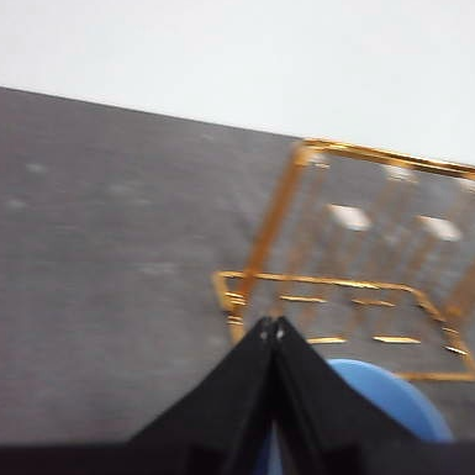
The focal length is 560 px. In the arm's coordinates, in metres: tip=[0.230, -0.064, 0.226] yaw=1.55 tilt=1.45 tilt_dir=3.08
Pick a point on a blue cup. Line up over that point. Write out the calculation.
Blue cup: pixel (391, 395)
Where the gripper would land: below the picture
Gap right in the picture ≈ 0.104 m
Gap up in the picture ≈ 0.118 m
Picture right, in the arm's axes = (cos(yaw), sin(yaw)) = (cos(1.55), sin(1.55)) = (0.021, 1.000)
Picture up, in the arm's axes = (-sin(yaw), cos(yaw)) = (-1.000, 0.021)
Move = gap right · picture right + gap up · picture up = 0.104 · (0.021, 1.000) + 0.118 · (-1.000, 0.021) = (-0.116, 0.106) m
Goal = tip + move = (0.230, -0.064) + (-0.116, 0.106) = (0.114, 0.042) m
Distance to move = √((-0.116)² + 0.106²) = 0.157 m
Lined up to begin with (within 0.02 m)? 0.157 ≥ 0.02, so no
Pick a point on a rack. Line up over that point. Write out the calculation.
Rack: pixel (412, 161)
Where the gripper would land: below the picture
Gap right in the picture ≈ 0.117 m
Gap up in the picture ≈ 0.277 m
Picture right, in the arm's axes = (cos(yaw), sin(yaw)) = (cos(1.55), sin(1.55)) = (0.021, 1.000)
Picture up, in the arm's axes = (-sin(yaw), cos(yaw)) = (-1.000, 0.021)
Move = gap right · picture right + gap up · picture up = 0.117 · (0.021, 1.000) + 0.277 · (-1.000, 0.021) = (-0.275, 0.123) m
Goal = tip + move = (0.230, -0.064) + (-0.275, 0.123) = (-0.045, 0.059) m
Distance to move = √((-0.275)² + 0.123²) = 0.301 m
Lined up to begin with (within 0.02 m)? 0.301 ≥ 0.02, so no
